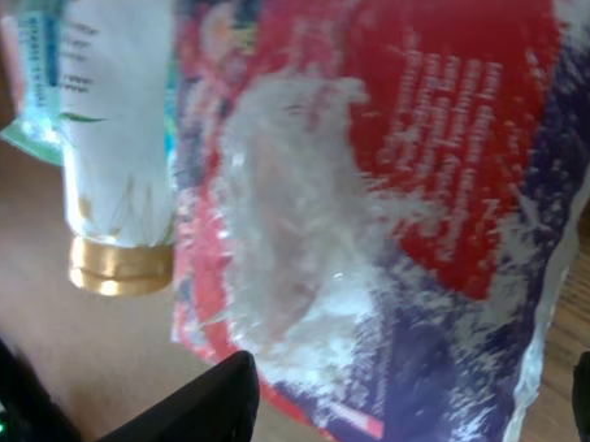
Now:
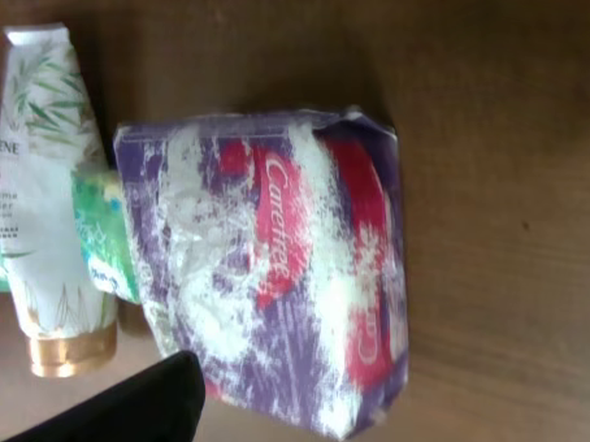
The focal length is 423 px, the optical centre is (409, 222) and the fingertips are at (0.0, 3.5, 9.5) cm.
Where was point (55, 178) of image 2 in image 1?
[152, 23]
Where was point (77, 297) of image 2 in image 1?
[145, 196]
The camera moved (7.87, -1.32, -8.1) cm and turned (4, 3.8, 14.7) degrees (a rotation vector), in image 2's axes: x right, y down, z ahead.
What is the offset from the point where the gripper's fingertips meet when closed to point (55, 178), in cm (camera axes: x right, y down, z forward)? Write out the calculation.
In image 1: (152, 23)
Lens distortion: small
With the camera's turn undone = (152, 23) rotated by (-4, -3.8, -14.7) degrees = (79, 125)
Shift in y = 125 - 178 = -53 px
Pixels from centre = 125 - 222 = -97 px
Depth = (focal length × move down - pixels from centre × move ahead) / shift = (423 × (-1.32) - (-97) × (-8.1)) / (-53) = (-558.36 - 785.7) / (-53) = -1344.06 / (-53) = 25.4 cm
Right of the camera ≈ -21.6 cm
Down from the camera ≈ -2.6 cm
From the fingertips = (right, down, depth) - fingertips = (-21.6, -2.6, 25.4) - (0.0, 3.5, 9.5) = (-21.6, -6.1, 15.9) cm
Between the fingers? no
